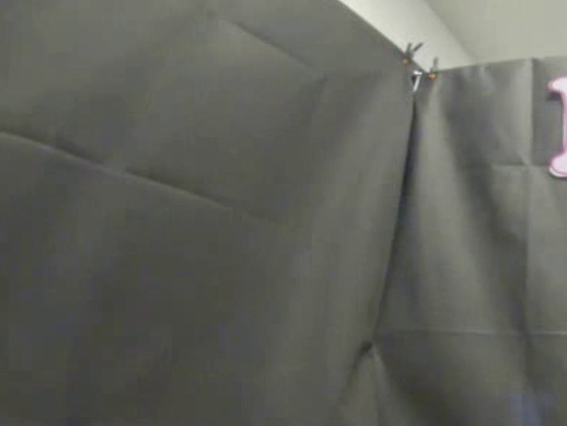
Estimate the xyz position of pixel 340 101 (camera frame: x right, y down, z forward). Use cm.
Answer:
(10.8, -29.2, 106.5)

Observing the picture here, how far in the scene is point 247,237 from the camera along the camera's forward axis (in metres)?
0.82

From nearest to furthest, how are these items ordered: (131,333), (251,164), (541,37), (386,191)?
(131,333), (251,164), (386,191), (541,37)

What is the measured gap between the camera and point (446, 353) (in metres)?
0.82

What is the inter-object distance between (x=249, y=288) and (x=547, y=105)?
0.84 metres

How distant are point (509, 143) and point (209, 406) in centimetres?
89.4

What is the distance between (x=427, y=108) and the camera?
121.9 cm

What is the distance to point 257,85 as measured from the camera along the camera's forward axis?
2.970ft

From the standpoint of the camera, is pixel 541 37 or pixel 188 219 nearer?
pixel 188 219

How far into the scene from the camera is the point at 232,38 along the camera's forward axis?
0.88 m

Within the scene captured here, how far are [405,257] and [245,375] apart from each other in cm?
47.1

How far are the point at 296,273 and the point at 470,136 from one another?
23.28 inches

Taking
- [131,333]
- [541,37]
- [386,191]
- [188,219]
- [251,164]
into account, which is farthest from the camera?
[541,37]

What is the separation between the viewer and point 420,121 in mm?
1206

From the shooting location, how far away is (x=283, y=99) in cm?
94.7

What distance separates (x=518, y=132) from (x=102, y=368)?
1009 mm

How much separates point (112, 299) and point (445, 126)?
2.982 feet

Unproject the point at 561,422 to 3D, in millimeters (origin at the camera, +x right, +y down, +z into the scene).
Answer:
(464, 406, 616)

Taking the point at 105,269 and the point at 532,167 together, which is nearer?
the point at 105,269

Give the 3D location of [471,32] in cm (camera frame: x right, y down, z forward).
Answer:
(103.8, -140.0, 272.5)

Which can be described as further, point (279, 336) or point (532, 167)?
point (532, 167)

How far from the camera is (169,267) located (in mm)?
705

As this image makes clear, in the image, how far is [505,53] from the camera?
8.949 feet
